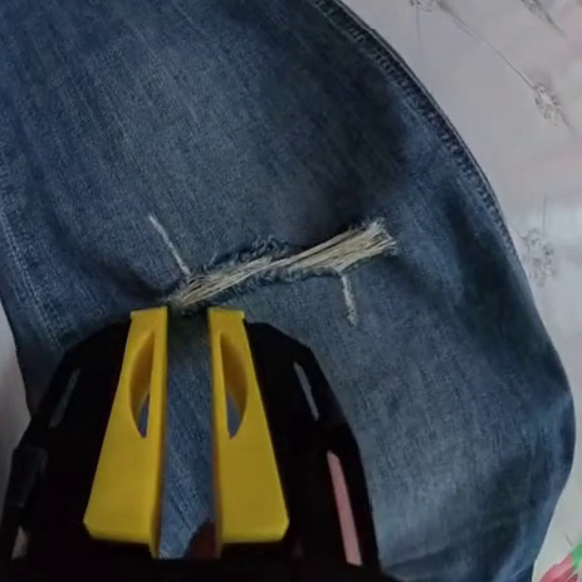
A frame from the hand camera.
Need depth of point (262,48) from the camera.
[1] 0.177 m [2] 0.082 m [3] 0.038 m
1
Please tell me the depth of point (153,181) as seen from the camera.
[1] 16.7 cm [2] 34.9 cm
1
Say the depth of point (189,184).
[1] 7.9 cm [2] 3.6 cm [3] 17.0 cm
3
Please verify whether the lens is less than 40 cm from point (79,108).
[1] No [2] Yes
2
